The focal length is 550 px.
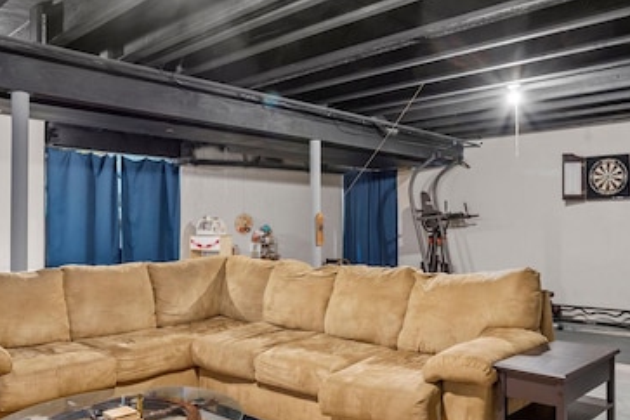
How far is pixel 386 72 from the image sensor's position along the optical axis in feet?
17.2

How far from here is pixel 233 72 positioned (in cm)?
552

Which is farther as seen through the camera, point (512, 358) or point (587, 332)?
point (587, 332)

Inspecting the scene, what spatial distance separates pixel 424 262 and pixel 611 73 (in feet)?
14.3

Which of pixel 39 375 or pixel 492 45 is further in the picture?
pixel 492 45

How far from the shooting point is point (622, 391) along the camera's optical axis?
152 inches

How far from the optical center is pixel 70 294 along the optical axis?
149 inches

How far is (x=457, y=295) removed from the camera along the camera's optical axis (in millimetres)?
2958

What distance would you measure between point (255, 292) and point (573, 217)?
5.13 metres

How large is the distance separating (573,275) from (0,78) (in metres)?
6.78

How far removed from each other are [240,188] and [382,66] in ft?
11.8

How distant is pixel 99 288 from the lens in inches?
152

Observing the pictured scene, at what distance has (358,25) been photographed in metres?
4.48

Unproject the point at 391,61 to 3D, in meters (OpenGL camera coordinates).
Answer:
(0.69, 1.30, -5.00)

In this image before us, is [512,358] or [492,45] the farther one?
[492,45]

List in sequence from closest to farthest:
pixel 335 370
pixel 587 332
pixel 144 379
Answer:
pixel 335 370 → pixel 144 379 → pixel 587 332

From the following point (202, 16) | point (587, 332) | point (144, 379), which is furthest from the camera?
point (587, 332)

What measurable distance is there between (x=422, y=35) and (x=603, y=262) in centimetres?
455

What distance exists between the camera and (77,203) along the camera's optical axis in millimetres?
6444

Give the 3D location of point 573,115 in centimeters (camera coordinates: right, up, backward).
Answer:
(327, 118, -688)

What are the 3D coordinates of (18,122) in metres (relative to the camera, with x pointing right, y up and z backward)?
(-2.21, 0.64, -4.43)

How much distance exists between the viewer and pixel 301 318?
3714 mm

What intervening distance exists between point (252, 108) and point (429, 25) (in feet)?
7.49
